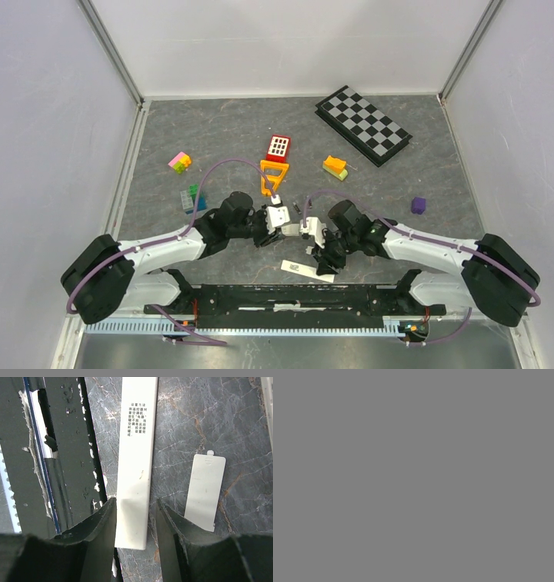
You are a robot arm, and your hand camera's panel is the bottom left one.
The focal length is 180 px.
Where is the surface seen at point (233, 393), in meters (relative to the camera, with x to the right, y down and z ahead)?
(0.071, -0.063, 0.134)

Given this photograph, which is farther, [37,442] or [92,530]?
[37,442]

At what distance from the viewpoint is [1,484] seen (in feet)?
0.717

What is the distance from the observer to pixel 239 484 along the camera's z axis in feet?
0.465

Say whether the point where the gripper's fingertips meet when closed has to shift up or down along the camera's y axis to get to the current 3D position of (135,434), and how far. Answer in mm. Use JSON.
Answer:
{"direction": "up", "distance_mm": 55}

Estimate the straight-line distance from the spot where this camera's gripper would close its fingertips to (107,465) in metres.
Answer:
0.048

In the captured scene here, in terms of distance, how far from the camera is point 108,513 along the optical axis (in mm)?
106

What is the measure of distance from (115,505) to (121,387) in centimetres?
10.1

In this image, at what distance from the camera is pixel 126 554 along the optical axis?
0.599 feet

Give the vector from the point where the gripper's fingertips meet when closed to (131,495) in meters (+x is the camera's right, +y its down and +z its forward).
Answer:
(-0.004, -0.003, 0.015)

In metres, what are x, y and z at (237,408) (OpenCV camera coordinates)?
(0.075, -0.052, 0.135)

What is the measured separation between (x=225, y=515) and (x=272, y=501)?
0.034 meters

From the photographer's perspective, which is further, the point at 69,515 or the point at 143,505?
the point at 69,515

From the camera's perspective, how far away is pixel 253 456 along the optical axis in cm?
13.6

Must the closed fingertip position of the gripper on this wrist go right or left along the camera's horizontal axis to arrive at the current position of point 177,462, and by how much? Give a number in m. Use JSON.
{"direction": "right", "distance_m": 0.035}

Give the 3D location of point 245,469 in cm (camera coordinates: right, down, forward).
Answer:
(8.3, -0.8, 13.9)

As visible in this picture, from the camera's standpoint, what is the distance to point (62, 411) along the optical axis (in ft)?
0.595

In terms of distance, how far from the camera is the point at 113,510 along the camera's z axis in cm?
12.1

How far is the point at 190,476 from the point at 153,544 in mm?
73

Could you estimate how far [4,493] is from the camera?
219mm

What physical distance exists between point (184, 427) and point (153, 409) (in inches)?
1.14

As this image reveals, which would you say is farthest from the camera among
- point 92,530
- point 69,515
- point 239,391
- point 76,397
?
point 69,515

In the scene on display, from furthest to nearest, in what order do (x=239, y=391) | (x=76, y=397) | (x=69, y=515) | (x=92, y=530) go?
1. (x=69, y=515)
2. (x=76, y=397)
3. (x=239, y=391)
4. (x=92, y=530)

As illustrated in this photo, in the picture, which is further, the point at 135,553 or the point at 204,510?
the point at 135,553

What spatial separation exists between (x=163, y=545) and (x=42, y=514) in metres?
0.160

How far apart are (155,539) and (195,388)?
0.435 feet

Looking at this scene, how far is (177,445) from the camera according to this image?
0.152m
